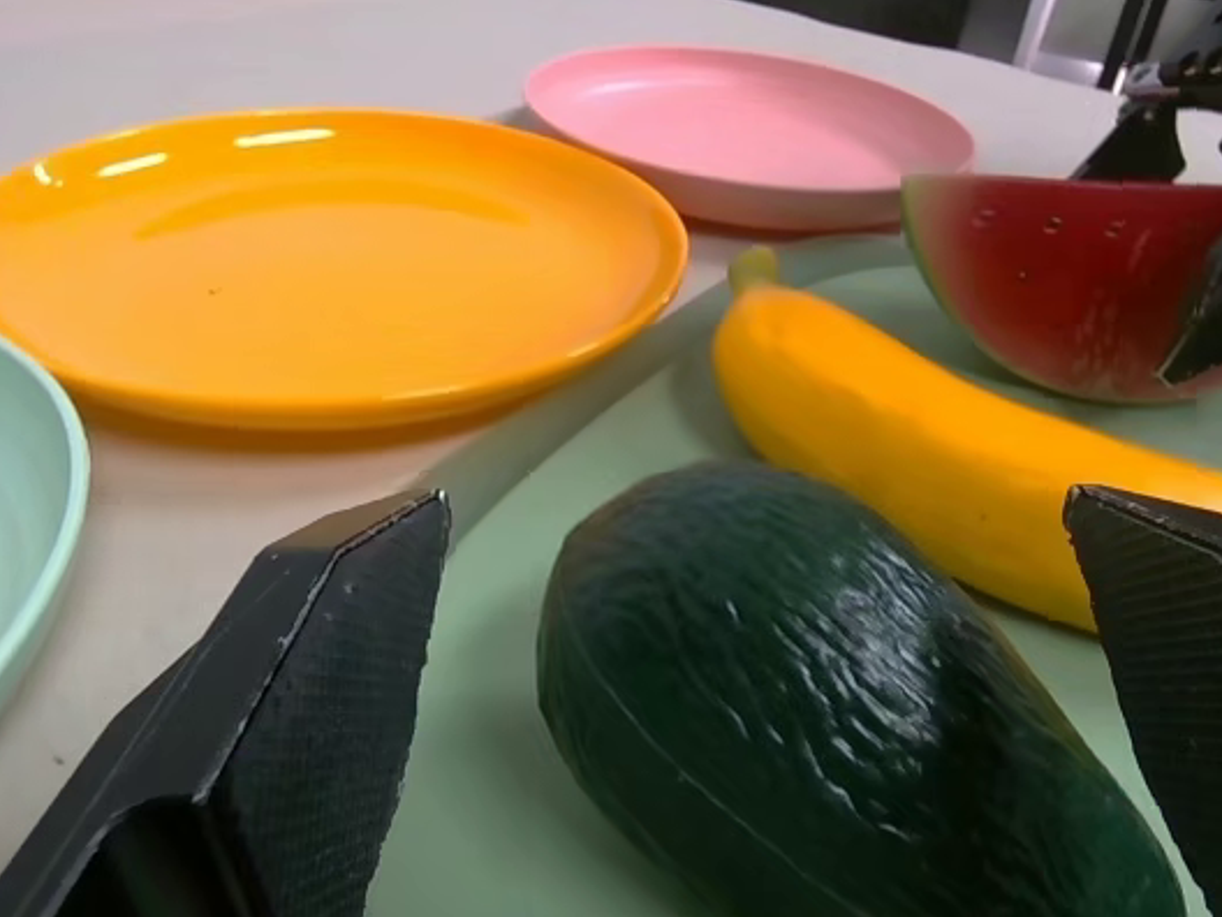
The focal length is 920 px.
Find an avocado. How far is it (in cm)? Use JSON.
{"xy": [783, 702], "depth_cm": 9.9}
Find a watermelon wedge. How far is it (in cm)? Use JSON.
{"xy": [1072, 279], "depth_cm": 22.9}
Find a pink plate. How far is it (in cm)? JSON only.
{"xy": [820, 133], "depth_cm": 43.8}
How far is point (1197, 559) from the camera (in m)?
0.08
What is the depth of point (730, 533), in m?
0.12
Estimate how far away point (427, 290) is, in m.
0.27
